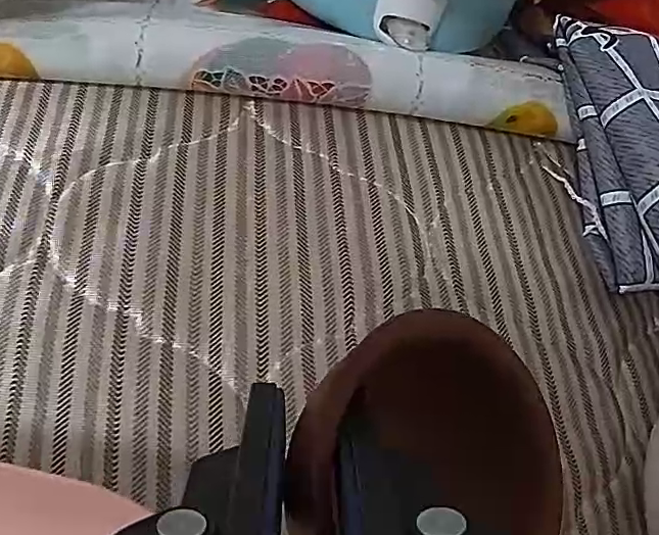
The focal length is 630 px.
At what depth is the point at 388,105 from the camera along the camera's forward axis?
27.7 cm

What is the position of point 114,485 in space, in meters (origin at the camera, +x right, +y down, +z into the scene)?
(-0.063, 0.065, 0.170)

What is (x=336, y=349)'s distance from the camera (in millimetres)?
217

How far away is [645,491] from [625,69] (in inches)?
7.29

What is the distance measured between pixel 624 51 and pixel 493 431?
22.0 centimetres

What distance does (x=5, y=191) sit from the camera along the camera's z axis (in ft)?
0.702

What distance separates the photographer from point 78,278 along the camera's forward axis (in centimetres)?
20.4

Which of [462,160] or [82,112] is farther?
[462,160]

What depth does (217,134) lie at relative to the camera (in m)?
0.260

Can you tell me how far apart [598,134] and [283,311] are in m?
0.168

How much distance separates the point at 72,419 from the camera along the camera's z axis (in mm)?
178

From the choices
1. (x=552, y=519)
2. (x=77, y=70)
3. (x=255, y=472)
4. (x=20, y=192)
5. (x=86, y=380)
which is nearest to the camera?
(x=255, y=472)

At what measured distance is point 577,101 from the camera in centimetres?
27.8

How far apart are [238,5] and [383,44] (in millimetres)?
88

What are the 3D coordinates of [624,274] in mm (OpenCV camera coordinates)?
(132, 4, 259)

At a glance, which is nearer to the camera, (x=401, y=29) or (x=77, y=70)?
(x=77, y=70)

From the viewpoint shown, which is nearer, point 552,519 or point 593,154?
point 552,519

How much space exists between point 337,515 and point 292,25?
0.783 ft

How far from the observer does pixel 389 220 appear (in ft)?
0.842

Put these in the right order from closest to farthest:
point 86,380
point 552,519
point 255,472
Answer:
point 255,472 → point 552,519 → point 86,380

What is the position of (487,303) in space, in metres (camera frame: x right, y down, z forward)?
(0.064, 0.015, 0.247)

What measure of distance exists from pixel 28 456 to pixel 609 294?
24.4 cm

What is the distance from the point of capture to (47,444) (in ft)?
0.561
